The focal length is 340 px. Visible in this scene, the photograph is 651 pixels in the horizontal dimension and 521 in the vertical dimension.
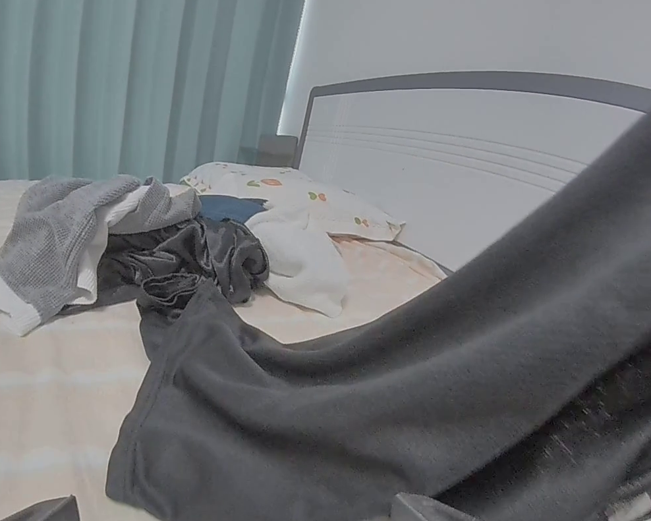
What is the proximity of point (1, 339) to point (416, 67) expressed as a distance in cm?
104.6

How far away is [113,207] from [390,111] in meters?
0.84

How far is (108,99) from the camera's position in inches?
47.83

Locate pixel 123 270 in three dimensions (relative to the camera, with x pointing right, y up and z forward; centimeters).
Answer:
(-21.4, -0.4, 32.6)

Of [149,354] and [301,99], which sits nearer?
[149,354]

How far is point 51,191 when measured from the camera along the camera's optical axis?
0.32 m

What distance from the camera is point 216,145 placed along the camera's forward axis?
62.35 inches

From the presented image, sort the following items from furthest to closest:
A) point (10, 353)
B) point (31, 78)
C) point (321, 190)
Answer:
1. point (31, 78)
2. point (321, 190)
3. point (10, 353)

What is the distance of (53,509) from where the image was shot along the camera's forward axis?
0.05 m

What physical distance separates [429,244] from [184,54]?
4.256ft

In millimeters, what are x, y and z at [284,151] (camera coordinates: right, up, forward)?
(-158, 461, 1440)

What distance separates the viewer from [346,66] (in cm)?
118.7

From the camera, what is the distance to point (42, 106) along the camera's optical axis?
1071 mm

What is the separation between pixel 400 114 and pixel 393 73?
160 mm

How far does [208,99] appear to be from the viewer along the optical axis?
58.14 inches

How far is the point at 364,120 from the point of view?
41.35 inches

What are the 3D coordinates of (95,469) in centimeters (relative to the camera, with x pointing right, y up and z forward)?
(-12.2, -11.2, 13.4)

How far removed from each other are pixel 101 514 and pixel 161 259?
0.28m

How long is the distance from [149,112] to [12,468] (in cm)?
155.2

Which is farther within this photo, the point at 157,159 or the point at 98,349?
the point at 157,159

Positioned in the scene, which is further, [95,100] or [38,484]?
[95,100]

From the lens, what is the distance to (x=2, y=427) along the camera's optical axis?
0.419 ft

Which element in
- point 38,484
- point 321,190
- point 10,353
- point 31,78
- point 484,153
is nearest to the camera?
point 38,484
